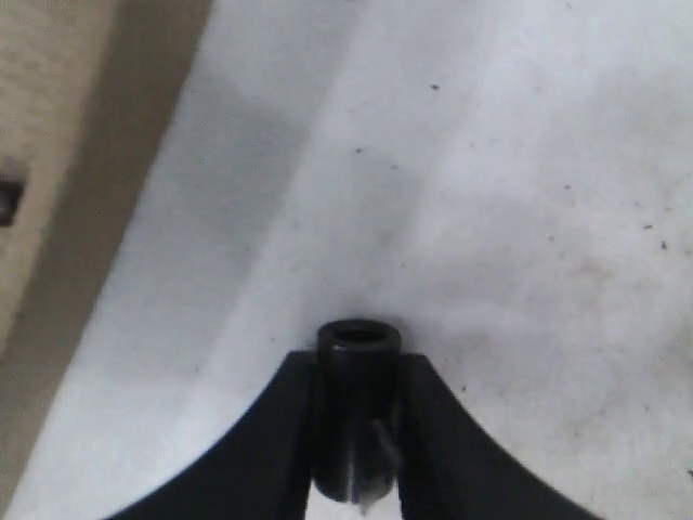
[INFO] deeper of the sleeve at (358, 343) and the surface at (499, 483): The sleeve at (358, 343).
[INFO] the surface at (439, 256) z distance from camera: 124 millimeters.
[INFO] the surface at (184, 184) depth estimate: 123 millimeters.
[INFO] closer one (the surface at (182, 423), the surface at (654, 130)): The surface at (654, 130).
